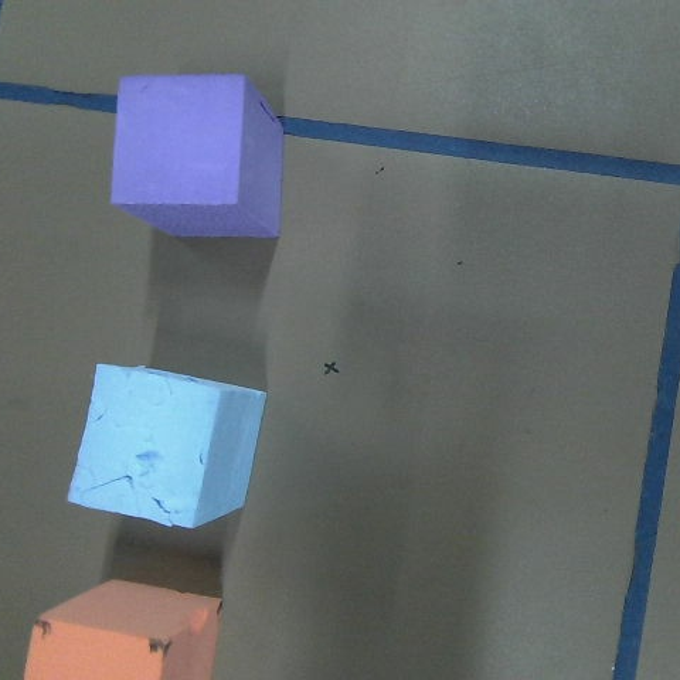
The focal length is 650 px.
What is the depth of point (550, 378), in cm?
32.5
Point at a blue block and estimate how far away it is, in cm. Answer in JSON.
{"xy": [170, 438], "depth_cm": 28.3}
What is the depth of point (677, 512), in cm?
31.4
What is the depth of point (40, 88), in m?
0.369
